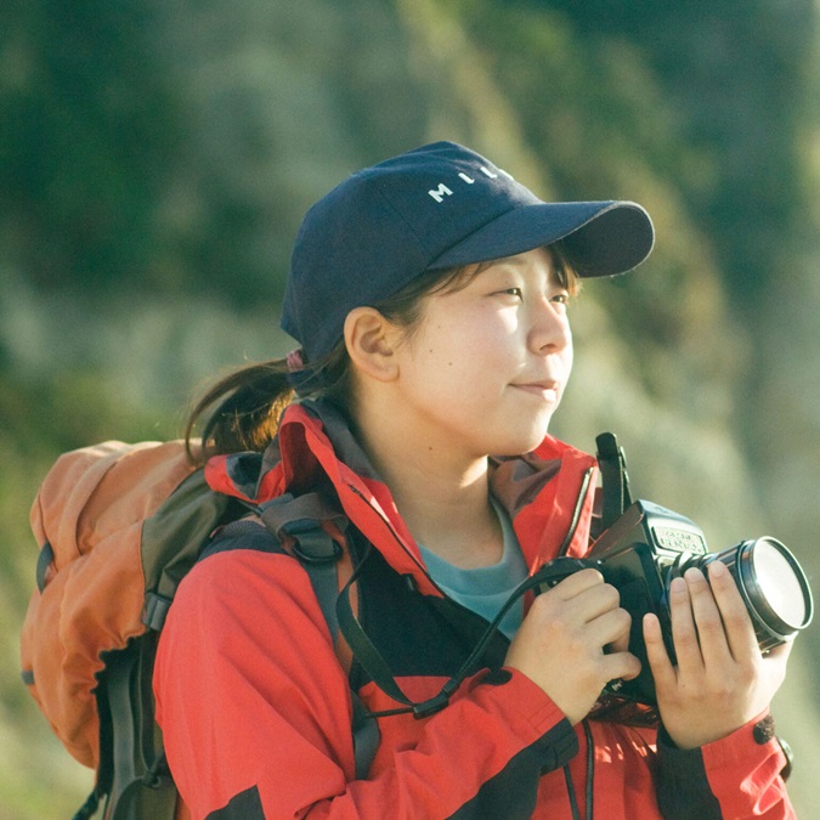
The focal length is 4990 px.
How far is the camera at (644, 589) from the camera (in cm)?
355.8
